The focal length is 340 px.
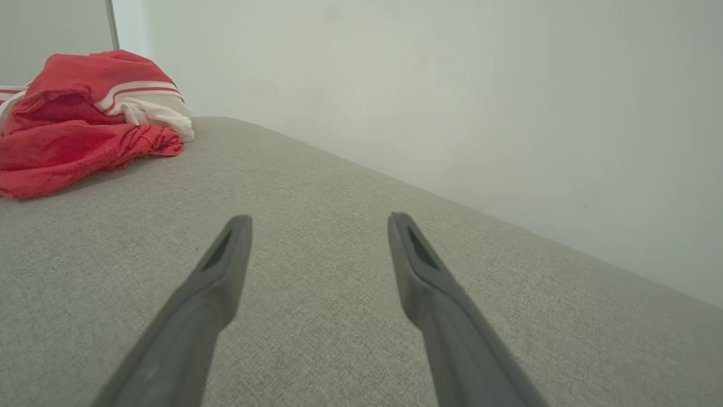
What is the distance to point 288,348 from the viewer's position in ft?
0.60

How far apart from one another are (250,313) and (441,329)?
156 mm

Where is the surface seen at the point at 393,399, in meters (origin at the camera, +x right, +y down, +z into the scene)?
(0.016, 0.096, 0.166)

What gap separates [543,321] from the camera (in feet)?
0.75

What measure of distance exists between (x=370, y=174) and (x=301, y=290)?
21.8 cm

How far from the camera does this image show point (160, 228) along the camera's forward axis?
0.26 metres

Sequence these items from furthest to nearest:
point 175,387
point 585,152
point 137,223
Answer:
point 585,152, point 137,223, point 175,387

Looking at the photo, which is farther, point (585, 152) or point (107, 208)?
point (585, 152)

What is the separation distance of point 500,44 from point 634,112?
17.4 centimetres

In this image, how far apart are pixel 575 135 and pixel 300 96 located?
0.47m

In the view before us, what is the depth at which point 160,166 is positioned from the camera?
1.171ft

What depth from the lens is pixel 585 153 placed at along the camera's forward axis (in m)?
0.45

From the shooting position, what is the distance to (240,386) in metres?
0.16

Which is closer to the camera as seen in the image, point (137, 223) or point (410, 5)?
point (137, 223)

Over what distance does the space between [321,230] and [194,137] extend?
0.891 feet

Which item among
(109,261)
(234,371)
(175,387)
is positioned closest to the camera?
(175,387)

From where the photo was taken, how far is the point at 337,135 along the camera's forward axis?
0.66m

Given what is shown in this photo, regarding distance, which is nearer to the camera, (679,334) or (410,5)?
(679,334)

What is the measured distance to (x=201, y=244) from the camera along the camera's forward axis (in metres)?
0.25

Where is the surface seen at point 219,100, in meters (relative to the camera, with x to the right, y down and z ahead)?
(-0.359, -0.262, 0.840)

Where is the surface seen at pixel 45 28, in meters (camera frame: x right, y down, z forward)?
(-0.784, -0.436, 0.765)

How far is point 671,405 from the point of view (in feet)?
0.60

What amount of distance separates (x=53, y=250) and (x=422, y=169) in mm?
488
